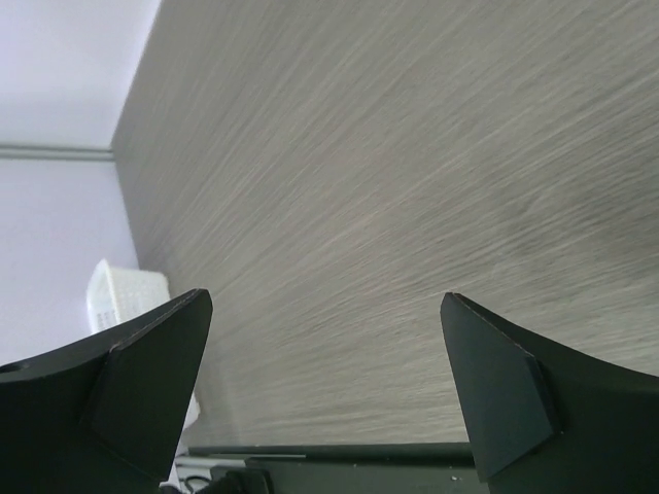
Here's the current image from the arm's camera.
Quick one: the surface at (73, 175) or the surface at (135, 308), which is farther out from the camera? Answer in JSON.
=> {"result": "surface at (73, 175)"}
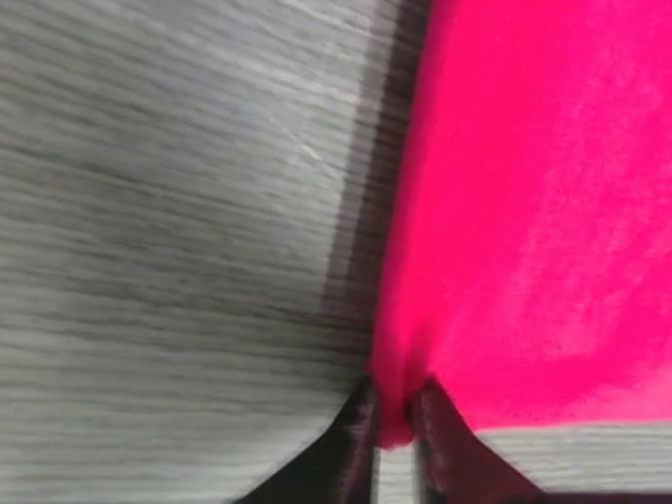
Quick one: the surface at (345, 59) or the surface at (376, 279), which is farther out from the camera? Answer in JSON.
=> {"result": "surface at (376, 279)"}
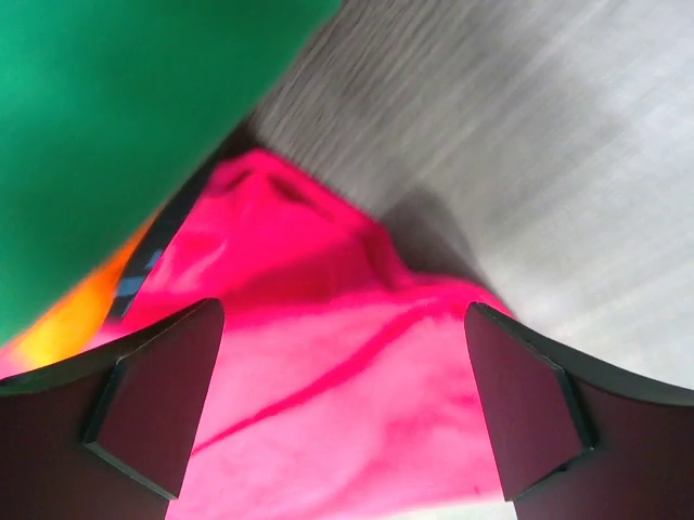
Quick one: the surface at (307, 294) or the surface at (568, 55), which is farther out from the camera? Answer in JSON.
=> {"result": "surface at (307, 294)"}
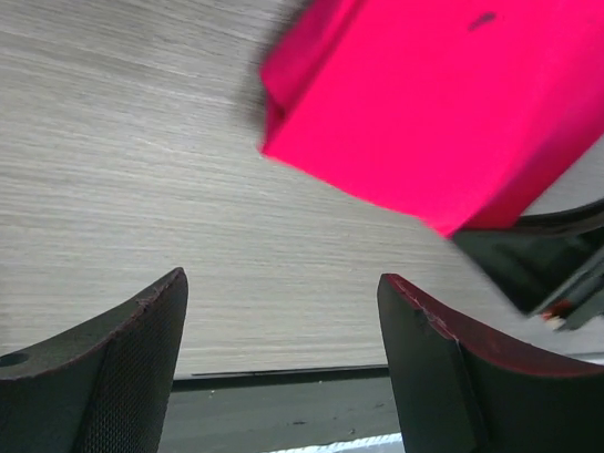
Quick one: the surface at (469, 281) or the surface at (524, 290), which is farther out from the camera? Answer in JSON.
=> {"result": "surface at (469, 281)"}
